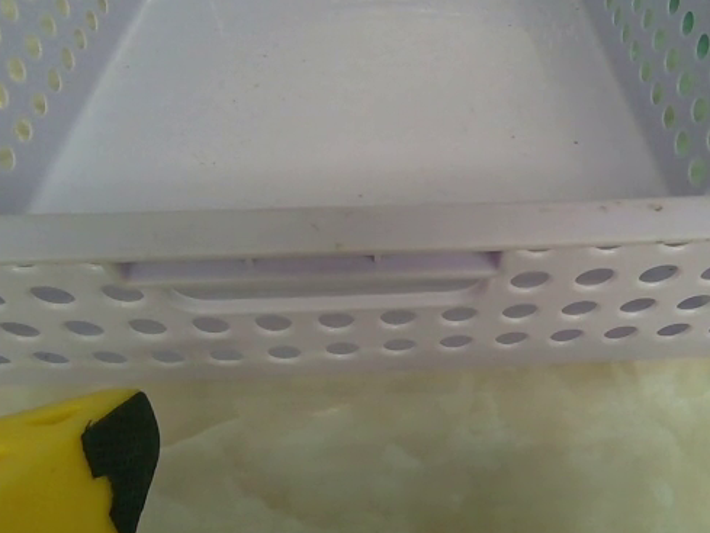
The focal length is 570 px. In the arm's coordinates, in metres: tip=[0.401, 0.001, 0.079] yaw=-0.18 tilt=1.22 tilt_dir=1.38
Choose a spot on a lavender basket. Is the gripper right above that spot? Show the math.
Lavender basket: pixel (413, 224)
Going straight down, the gripper lands at: (424, 532)
Error right in the image ~ -0.005 m
Error up in the image ~ 0.029 m
Image right, in the arm's axes = (cos(yaw), sin(yaw)) = (cos(-0.18), sin(-0.18)) = (0.984, -0.179)
Image up, in the arm's axes = (-sin(yaw), cos(yaw)) = (0.179, 0.984)
Move = error right * image right + error up * image up = -0.005 * (0.984, -0.179) + 0.029 * (0.179, 0.984) = (0.000, 0.029) m
New position = tip + move = (0.401, 0.001) + (0.000, 0.029) = (0.401, 0.030) m
Distance to move = sqrt(0.000**2 + 0.029**2) = 0.029 m
Lined up (within 0.02 m)? 0.029 >= 0.02, so no
